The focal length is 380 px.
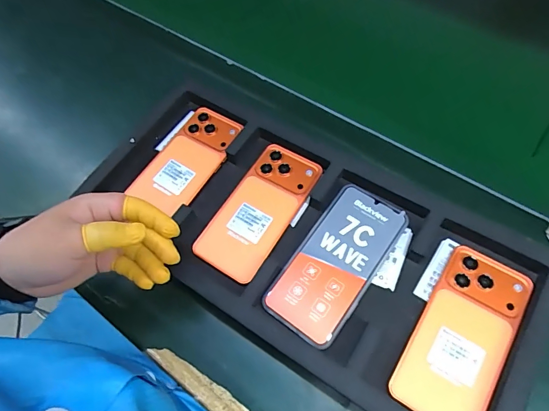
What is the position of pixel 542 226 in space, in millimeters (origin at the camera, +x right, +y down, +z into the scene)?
(311, 24, 444)

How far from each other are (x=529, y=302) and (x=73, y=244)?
1.336 ft

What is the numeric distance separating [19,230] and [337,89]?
2.387 feet

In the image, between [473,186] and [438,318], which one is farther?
[473,186]

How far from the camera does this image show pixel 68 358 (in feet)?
1.010

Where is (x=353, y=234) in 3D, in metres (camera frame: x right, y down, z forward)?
(0.082, 0.030, 0.393)

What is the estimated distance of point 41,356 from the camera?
0.305 m

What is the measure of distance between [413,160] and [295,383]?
298mm

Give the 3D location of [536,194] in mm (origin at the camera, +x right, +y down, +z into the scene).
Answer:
(323, -13, 470)

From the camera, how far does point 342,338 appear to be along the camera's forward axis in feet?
1.166

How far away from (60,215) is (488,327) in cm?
39.4

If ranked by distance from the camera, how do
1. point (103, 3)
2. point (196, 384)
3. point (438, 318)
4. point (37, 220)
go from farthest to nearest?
point (103, 3) → point (196, 384) → point (438, 318) → point (37, 220)

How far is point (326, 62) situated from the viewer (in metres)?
0.831

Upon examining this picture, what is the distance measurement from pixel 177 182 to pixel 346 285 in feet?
0.739

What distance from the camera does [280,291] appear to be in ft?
1.235

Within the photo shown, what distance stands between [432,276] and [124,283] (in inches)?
13.55

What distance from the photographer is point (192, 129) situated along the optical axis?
0.473 meters

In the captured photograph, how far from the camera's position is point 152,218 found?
0.349 meters

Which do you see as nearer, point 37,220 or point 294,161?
point 37,220

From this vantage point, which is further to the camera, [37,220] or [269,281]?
[269,281]

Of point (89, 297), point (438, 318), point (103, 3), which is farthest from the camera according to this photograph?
point (103, 3)

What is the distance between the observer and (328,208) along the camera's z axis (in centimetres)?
40.9

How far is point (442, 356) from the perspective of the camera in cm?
34.0
